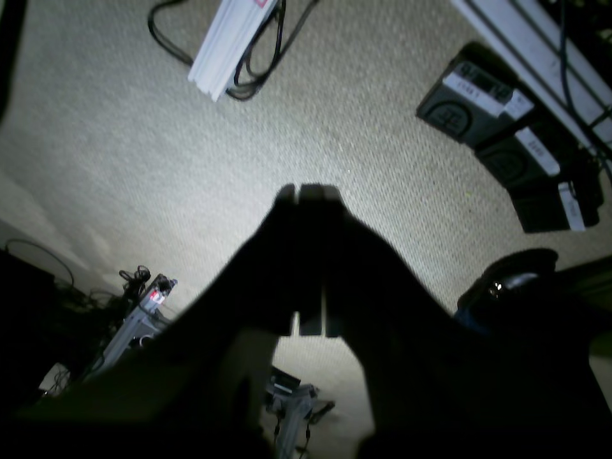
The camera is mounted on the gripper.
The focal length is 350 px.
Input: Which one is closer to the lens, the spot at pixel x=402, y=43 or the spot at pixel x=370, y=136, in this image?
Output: spot at pixel x=402, y=43
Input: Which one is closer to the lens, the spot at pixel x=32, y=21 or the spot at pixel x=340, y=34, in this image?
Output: spot at pixel x=340, y=34
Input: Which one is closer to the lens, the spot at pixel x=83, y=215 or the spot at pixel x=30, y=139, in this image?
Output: spot at pixel x=30, y=139
